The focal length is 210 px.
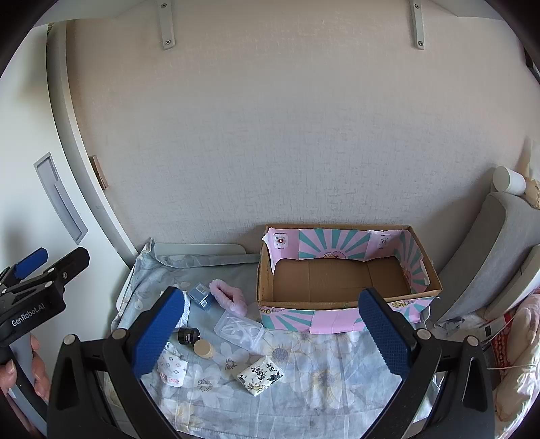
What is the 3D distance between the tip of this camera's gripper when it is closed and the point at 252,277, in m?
0.293

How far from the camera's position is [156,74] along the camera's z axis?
243 millimetres

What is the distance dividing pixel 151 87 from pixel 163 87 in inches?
1.09

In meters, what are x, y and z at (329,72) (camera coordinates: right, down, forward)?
(0.095, -0.238, 0.239)

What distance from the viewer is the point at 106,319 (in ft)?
1.087

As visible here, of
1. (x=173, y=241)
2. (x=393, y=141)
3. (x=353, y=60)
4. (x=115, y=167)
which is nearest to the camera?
(x=353, y=60)

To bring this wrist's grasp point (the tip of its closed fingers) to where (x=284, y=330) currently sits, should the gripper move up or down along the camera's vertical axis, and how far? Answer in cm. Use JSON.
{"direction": "down", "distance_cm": 13.9}

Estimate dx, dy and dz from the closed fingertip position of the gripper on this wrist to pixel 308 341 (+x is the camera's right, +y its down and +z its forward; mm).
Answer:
(68, 154, 179)

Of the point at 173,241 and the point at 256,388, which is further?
the point at 173,241

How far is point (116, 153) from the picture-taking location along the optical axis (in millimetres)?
339

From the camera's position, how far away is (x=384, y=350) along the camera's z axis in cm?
6.6

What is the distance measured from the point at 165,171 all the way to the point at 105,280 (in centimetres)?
29.5

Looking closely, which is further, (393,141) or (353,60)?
(393,141)

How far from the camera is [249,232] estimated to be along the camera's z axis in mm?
450

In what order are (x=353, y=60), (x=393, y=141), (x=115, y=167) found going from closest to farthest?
1. (x=353, y=60)
2. (x=393, y=141)
3. (x=115, y=167)

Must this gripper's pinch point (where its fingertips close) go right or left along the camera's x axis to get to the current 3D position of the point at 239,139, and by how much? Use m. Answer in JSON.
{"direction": "left", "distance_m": 0.048}

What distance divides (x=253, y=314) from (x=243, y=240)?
17.3cm

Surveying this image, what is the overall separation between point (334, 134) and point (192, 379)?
460 millimetres

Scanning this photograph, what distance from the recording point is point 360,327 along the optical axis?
30.4 cm

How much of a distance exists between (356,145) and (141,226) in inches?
20.39

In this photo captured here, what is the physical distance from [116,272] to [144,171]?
10.47 inches

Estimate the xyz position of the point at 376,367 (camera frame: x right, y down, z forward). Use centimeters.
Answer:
(17.9, 22.8, 24.9)

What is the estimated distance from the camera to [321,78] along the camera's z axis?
0.249 m

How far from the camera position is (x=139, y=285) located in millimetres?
379

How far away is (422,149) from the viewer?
28.1 centimetres

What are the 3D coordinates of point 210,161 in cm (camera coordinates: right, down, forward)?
(-10.3, -12.2, 35.2)
